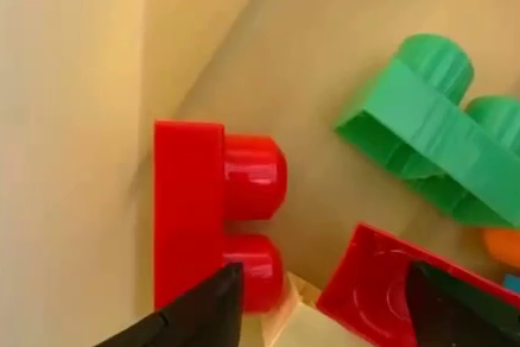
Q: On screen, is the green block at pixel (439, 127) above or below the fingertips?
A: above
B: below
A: A
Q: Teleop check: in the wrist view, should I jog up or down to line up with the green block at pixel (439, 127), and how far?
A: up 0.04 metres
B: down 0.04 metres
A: A
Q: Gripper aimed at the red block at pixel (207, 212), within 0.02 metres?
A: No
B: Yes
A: A
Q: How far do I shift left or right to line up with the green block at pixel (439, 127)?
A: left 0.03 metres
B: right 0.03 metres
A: B
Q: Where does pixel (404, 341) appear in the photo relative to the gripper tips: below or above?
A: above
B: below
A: B
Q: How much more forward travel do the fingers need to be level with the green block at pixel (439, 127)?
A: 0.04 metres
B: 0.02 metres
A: B
